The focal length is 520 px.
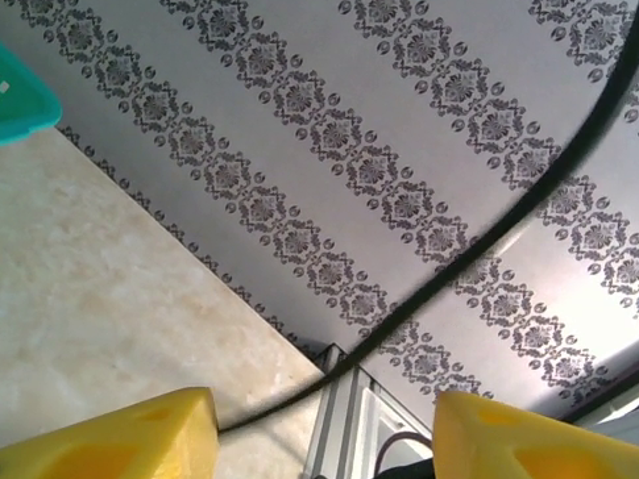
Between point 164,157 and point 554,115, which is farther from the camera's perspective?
point 164,157

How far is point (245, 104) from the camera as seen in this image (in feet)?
1.985

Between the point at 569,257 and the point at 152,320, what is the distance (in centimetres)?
47.2

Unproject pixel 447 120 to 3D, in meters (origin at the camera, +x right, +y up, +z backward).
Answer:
(0.143, 0.133, -0.575)

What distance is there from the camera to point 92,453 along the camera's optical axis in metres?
0.073

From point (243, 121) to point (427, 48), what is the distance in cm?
22.6

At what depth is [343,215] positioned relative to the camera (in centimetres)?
63.5

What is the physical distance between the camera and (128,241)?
540 mm

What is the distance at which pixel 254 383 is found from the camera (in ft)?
1.754

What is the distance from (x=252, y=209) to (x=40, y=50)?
32.1 centimetres

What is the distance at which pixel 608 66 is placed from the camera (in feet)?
1.735

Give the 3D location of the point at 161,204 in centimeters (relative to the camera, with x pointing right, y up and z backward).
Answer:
(-20.4, 4.5, -66.8)

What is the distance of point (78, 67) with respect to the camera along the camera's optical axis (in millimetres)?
619

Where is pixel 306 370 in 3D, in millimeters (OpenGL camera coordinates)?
(-16, -155, -617)

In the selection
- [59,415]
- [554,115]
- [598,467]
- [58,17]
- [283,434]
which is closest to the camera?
[598,467]

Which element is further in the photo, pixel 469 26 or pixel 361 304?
pixel 361 304

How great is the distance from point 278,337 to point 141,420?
55.2cm

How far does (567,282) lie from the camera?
0.621 metres

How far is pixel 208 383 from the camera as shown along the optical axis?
487 millimetres

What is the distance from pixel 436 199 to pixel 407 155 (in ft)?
0.205

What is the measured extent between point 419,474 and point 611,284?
38.8cm

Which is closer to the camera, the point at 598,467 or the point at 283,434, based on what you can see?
the point at 598,467

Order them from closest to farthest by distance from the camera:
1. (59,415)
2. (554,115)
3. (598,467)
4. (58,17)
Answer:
(598,467) < (59,415) < (554,115) < (58,17)
